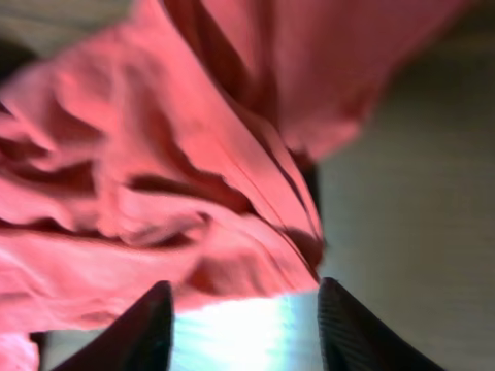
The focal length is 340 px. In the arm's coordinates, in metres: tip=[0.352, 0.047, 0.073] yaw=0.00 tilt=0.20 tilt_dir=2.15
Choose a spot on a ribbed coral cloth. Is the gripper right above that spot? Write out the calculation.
Ribbed coral cloth: pixel (112, 184)
Where the gripper would land: (258, 224)
Error right in the picture: about -0.059 m
Error up in the picture: about 0.021 m
Picture right, in the arm's axes = (cos(yaw), sin(yaw)) = (cos(0.00), sin(0.00)) = (1.000, 0.000)
Picture up, in the arm's axes = (-sin(yaw), cos(yaw)) = (0.000, 1.000)
Move = error right * picture right + error up * picture up = -0.059 * (1.000, 0.000) + 0.021 * (0.000, 1.000) = (-0.059, 0.021) m
New position = tip + move = (0.352, 0.047) + (-0.059, 0.021) = (0.293, 0.068) m
Length of the move = sqrt((-0.059)^2 + 0.021^2) = 0.063 m
Lined up (within 0.02 m)? 0.063 >= 0.02, so no
